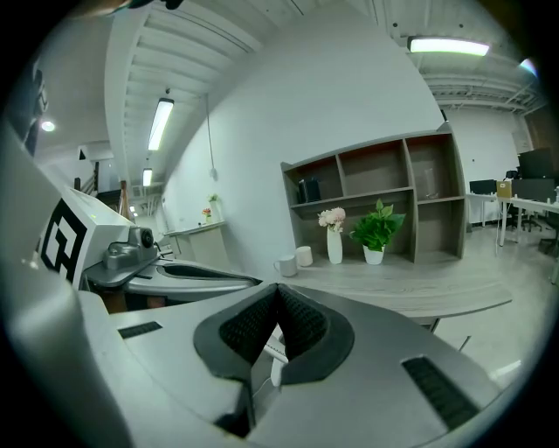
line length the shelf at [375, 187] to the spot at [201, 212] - 207.7 cm.
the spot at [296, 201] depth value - 82.7 cm.
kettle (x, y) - Not found.
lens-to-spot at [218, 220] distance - 150.2 cm.
